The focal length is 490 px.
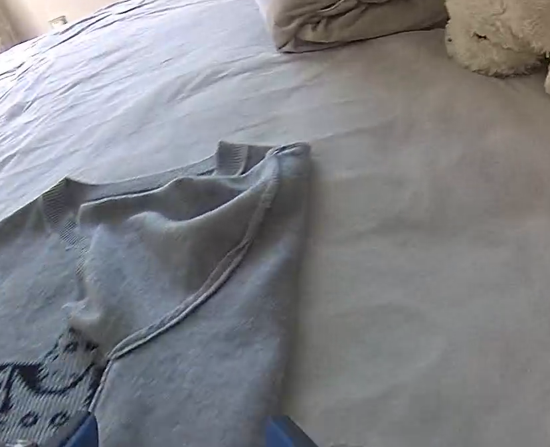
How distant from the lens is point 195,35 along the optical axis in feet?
2.58

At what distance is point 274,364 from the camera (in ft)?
0.82

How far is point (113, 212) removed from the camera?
39.7cm

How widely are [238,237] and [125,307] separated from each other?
0.288ft

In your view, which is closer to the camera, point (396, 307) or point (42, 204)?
point (396, 307)

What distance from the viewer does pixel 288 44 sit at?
60.0 cm

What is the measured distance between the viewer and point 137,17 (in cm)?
104.0

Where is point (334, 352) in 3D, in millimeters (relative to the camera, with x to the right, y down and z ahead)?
(33, 68, 260)

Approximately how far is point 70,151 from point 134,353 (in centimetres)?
36.1

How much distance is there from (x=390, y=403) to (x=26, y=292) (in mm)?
290

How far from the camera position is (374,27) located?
0.57 metres

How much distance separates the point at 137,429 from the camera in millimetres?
233

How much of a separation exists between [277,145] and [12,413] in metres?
0.30

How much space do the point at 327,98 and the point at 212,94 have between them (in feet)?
0.48

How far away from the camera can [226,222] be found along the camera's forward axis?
1.098ft

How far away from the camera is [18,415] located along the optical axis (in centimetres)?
25.9

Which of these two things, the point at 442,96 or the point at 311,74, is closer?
the point at 442,96

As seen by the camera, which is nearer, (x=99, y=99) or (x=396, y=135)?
(x=396, y=135)

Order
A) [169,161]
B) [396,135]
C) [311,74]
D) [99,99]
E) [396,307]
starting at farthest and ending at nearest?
1. [99,99]
2. [311,74]
3. [169,161]
4. [396,135]
5. [396,307]

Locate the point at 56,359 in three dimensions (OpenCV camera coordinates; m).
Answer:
(-0.144, 0.088, 0.294)

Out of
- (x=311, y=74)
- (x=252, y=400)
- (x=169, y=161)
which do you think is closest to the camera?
(x=252, y=400)

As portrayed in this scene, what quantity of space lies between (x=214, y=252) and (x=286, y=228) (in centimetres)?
5.0

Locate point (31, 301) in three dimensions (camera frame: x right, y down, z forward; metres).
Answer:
(-0.189, 0.057, 0.348)
